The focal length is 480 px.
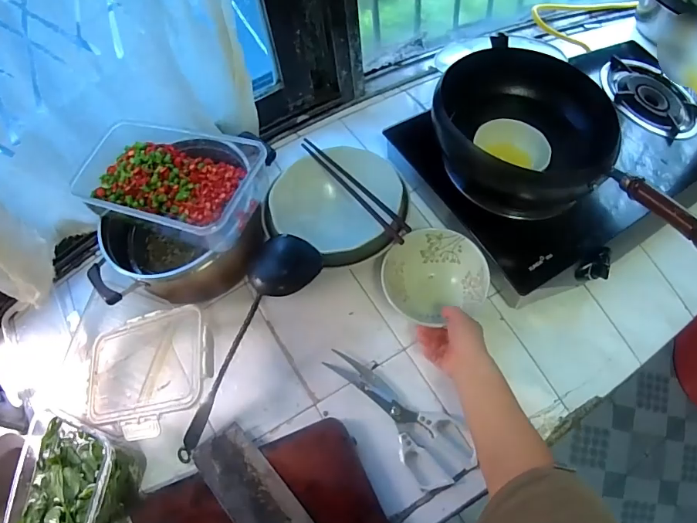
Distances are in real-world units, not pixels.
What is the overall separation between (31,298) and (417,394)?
1.929 ft

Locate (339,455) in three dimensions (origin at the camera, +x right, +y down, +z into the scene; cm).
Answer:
(-1.3, 25.0, 58.1)

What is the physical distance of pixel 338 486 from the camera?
553mm

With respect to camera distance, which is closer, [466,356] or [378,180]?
[466,356]

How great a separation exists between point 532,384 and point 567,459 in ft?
2.570

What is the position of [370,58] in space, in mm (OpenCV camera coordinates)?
(39, -409, 895)

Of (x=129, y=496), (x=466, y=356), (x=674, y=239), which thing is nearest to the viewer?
(x=466, y=356)

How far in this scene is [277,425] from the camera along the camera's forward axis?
62.7cm

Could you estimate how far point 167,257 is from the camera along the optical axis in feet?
2.396

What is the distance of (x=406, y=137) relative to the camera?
78.9cm

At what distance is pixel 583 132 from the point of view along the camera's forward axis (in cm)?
63.1

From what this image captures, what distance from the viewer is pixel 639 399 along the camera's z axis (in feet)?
4.030

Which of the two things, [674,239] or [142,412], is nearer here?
[142,412]

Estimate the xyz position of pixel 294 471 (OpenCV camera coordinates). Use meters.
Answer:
(-0.072, 0.268, 0.571)

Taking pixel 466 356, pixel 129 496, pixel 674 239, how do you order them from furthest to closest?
pixel 674 239
pixel 129 496
pixel 466 356

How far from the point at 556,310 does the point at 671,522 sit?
103.9cm

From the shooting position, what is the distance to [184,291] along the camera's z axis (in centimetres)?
67.2

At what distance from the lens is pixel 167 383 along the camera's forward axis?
66.4 centimetres

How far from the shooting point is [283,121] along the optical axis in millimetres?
819

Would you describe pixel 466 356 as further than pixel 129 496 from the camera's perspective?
No

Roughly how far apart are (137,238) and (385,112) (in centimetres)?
50.8

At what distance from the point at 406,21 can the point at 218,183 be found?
1.862 ft

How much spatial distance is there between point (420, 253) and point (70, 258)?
1.975 ft
